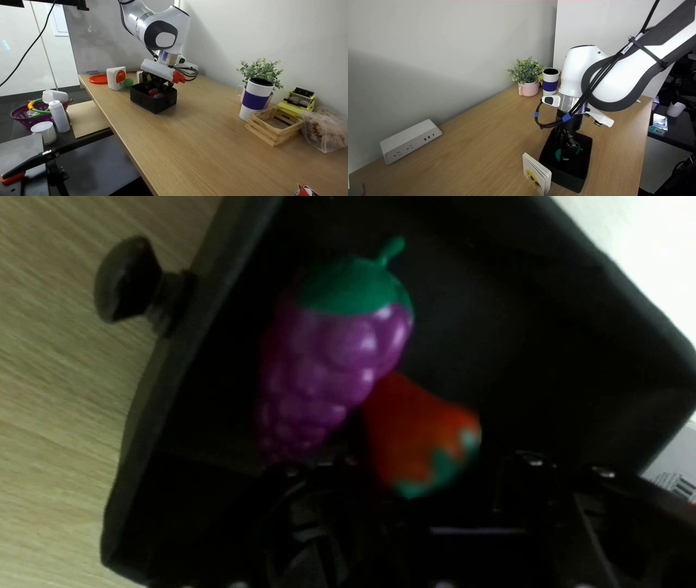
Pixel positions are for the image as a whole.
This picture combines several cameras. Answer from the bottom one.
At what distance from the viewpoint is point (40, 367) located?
0.139 metres

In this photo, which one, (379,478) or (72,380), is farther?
(72,380)

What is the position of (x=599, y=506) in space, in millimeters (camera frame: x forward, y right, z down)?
(115, 72, 32)

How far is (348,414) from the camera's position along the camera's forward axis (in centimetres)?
13.1

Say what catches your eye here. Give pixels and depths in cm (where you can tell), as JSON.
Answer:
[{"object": "toy strawberry", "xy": [418, 430]}, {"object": "black box", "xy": [516, 320], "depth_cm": 18.4}]

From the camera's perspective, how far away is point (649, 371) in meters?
0.163

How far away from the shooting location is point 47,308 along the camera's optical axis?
0.132m

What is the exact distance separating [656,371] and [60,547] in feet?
0.855

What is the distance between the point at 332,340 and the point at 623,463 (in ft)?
0.449

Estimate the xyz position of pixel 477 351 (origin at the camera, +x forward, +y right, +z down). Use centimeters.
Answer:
(18.6, 6.0, -2.0)

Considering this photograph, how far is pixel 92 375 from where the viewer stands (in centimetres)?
14.5

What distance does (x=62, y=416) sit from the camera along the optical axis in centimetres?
14.9

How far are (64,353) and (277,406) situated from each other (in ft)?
0.262

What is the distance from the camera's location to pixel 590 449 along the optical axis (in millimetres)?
180

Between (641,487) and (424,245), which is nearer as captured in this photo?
(641,487)

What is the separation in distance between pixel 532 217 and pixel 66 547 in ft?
0.720

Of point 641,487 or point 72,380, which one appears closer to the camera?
point 641,487

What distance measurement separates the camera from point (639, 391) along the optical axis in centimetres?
16.7
